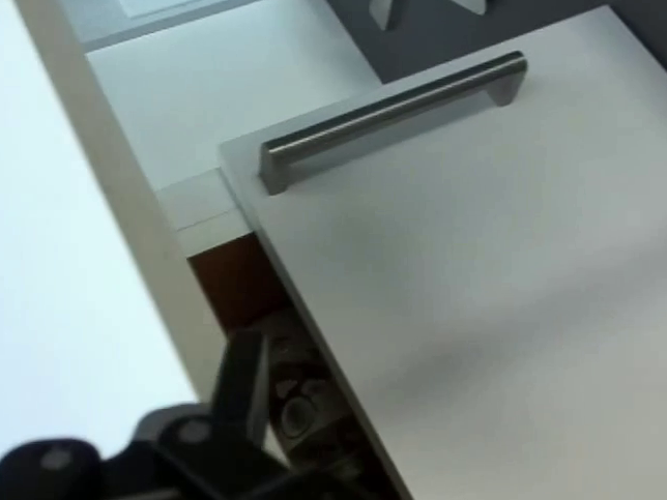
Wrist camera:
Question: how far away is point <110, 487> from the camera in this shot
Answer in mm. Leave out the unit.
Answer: 109

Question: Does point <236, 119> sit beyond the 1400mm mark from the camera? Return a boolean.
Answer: false

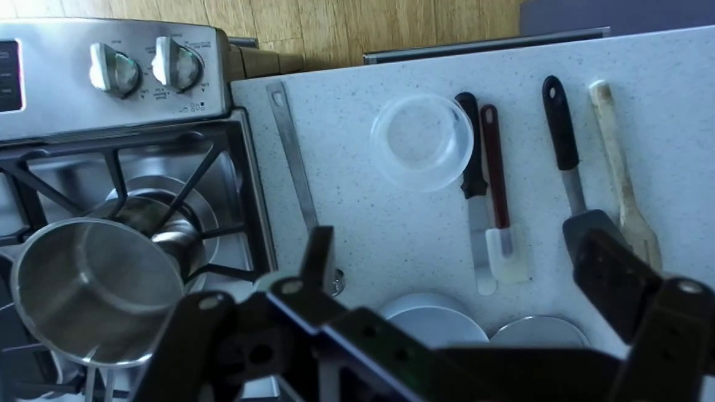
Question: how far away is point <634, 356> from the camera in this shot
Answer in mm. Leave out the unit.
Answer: 83

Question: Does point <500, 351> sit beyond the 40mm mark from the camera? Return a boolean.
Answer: true

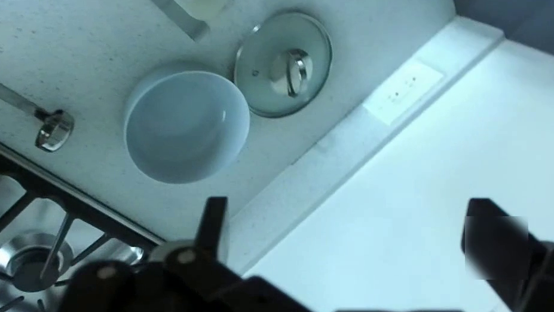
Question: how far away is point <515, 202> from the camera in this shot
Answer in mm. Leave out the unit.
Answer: 600

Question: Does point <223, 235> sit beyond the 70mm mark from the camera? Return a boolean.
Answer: true

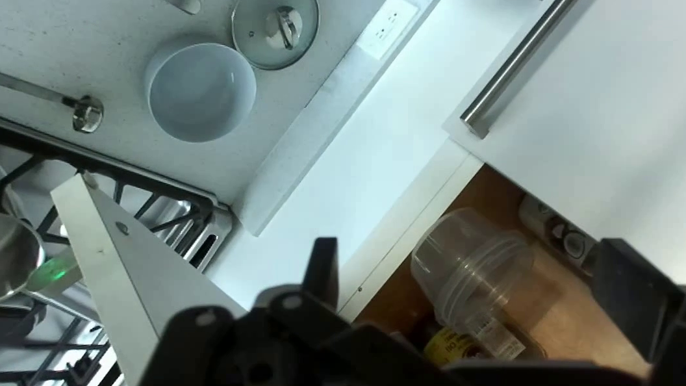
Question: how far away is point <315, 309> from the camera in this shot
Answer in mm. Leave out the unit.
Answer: 112

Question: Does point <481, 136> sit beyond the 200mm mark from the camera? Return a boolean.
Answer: true

